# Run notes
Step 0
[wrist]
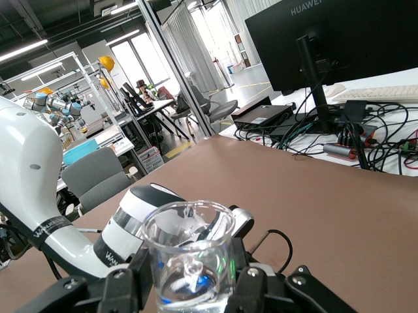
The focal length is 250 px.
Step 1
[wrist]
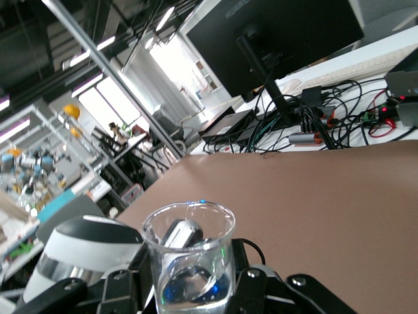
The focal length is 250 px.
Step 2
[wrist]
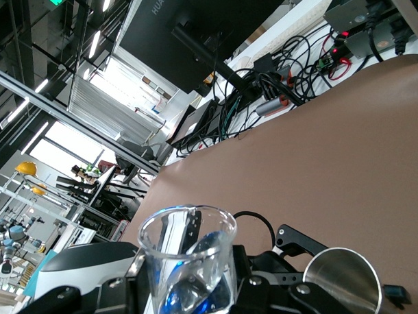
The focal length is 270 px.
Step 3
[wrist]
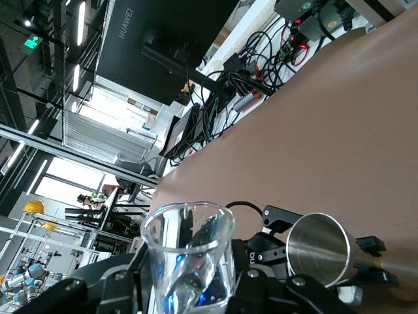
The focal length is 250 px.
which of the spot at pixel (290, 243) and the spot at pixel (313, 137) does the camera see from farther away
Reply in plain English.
The spot at pixel (313, 137) is further.
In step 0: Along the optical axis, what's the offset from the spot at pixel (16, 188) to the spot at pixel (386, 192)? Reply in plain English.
by 8.3in
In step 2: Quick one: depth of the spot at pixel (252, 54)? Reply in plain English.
I'd say 46.4in.
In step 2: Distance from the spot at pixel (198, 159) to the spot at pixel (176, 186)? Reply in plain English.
Somewhere around 5.3in.
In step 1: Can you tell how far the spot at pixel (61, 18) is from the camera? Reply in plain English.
Around 42.6in.
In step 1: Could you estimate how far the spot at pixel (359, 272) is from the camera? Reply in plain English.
It's 12.9in away.
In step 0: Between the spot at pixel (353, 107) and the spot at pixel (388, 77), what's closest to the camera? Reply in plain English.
It looks like the spot at pixel (353, 107) is nearer.
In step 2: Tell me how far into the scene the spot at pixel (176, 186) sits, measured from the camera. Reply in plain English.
Depth: 38.4in.
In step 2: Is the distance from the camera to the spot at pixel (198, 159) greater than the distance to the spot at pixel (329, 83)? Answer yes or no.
Yes
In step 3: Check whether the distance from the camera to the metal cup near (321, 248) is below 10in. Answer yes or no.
Yes
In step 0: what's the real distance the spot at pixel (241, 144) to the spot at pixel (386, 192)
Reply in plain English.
Roughly 25.1in in a straight line.
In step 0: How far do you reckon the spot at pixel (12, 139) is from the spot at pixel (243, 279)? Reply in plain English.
~13.6in
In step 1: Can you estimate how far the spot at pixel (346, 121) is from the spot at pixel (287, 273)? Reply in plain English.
About 17.5in, straight-line.
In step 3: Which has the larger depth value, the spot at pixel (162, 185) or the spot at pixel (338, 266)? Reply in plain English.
The spot at pixel (162, 185).
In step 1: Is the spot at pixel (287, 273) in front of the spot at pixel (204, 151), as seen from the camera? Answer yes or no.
Yes
